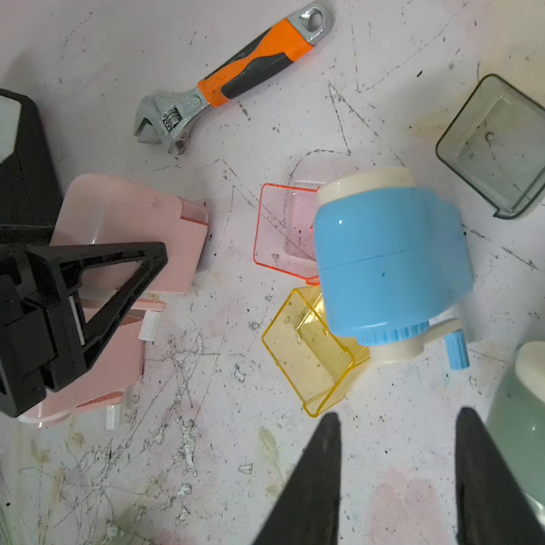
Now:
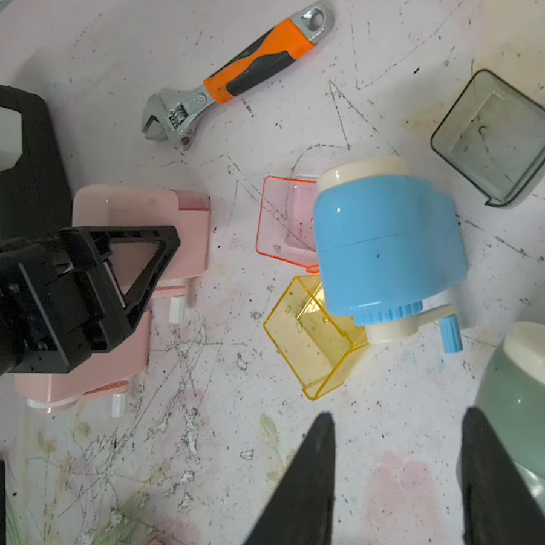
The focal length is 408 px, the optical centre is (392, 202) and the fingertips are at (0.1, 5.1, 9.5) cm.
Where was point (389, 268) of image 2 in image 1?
[394, 287]
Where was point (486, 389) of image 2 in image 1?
[497, 412]
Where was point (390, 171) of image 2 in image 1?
[395, 183]
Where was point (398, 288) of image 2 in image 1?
[404, 308]
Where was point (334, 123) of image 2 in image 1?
[334, 128]
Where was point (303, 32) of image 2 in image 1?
[301, 33]
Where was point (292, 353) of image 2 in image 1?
[291, 366]
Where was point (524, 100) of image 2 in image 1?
[532, 106]
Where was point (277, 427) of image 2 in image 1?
[277, 441]
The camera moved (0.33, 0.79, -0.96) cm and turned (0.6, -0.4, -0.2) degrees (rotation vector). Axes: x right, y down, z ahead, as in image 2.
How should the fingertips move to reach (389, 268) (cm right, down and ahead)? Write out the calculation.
Same point in image 1: (394, 287)
Lens distortion: small
Without the rotation = (394, 287) rotated by (-0.6, 0.4, 0.2) degrees = (397, 291)
Disparity in y = 291 - 268 = 23 px
Pixels from centre = 291 - 202 = 89 px
Depth = (focal length * move down - pixels from centre * move ahead) / disparity = (408 * 0.79 - 89 * (-0.96)) / 23 = (322.32 - (-85.44)) / 23 = 407.76 / 23 = 17.7 cm
Right of the camera: about -0.1 cm
Down from the camera: about 2.7 cm
From the fingertips = (right, down, depth) - fingertips = (-0.1, 2.7, 17.7) - (0.1, 5.1, 9.5) = (-0.2, -2.4, 8.2) cm
If I closed now, would that point be between the fingertips? no
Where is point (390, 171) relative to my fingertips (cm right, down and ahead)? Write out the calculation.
Same point in image 1: (395, 183)
Lens distortion: small
Without the rotation = (395, 183) rotated by (-0.6, 0.4, 0.2) degrees = (398, 187)
Disparity in y = 187 - 171 = 16 px
Pixels from centre = 187 - 202 = -15 px
Depth = (focal length * move down - pixels from centre * move ahead) / disparity = (408 * 0.79 - (-15) * (-0.96)) / 16 = (322.32 - 14.4) / 16 = 307.92 / 16 = 19.2 cm
Right of the camera = (x - centre x) * depth / focal length = (390 - 392) * 19.2 / 408 = -0.1 cm
Down from the camera = (y - centre y) * depth / focal length = (171 - 202) * 19.2 / 408 = -1.5 cm
From the fingertips = (right, down, depth) - fingertips = (-0.1, -1.5, 19.2) - (0.1, 5.1, 9.5) = (-0.2, -6.6, 9.7) cm
If I closed now, would that point be between the fingertips? no
